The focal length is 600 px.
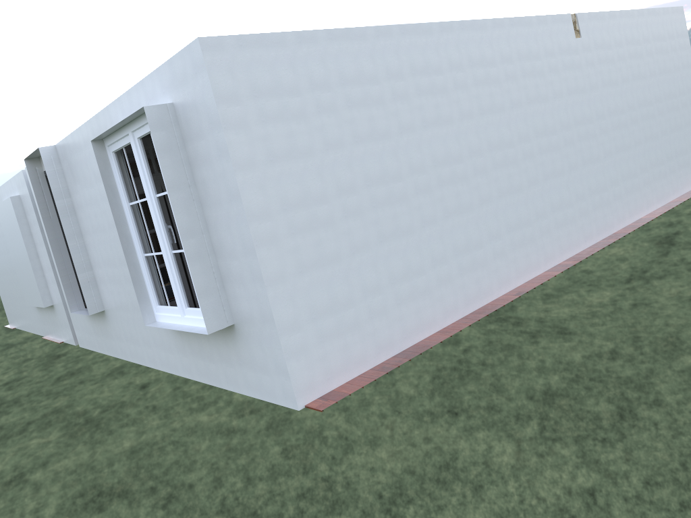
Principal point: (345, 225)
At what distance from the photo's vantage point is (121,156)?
247 inches

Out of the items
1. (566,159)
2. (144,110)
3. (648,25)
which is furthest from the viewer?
(648,25)

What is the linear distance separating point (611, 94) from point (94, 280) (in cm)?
764

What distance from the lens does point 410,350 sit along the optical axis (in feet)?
18.1

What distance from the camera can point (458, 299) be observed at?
6085 mm

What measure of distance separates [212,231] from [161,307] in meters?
1.51

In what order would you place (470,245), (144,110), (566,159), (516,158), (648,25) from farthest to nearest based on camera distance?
(648,25) > (566,159) > (516,158) > (470,245) > (144,110)

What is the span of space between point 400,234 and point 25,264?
7986 millimetres

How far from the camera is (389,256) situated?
5.54 meters

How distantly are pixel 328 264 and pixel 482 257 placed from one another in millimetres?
2057

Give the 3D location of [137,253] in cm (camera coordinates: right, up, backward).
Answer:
(-217, -29, -626)

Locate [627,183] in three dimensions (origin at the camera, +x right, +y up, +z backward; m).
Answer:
(4.02, 0.60, -8.51)

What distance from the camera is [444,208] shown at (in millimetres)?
6060

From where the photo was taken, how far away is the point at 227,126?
4.60 m

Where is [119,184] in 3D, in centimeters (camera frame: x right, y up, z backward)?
(-233, 43, -618)

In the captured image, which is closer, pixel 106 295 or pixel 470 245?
pixel 470 245

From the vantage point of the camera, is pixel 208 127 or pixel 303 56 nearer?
pixel 208 127

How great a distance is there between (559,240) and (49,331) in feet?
30.5

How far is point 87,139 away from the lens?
6.94 metres

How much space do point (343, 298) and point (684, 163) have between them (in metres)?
7.40

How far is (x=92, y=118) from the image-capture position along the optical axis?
6642 mm

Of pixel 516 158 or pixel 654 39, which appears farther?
pixel 654 39

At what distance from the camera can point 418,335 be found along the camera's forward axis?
5.69 metres
